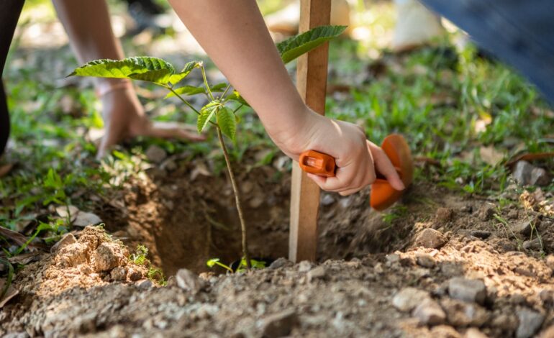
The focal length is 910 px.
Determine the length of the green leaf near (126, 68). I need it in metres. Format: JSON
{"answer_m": 0.113}
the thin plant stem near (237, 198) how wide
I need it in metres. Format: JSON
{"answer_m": 0.006}
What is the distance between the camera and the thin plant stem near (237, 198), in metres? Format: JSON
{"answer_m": 1.115}
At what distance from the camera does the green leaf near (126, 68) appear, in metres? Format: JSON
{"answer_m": 0.990}
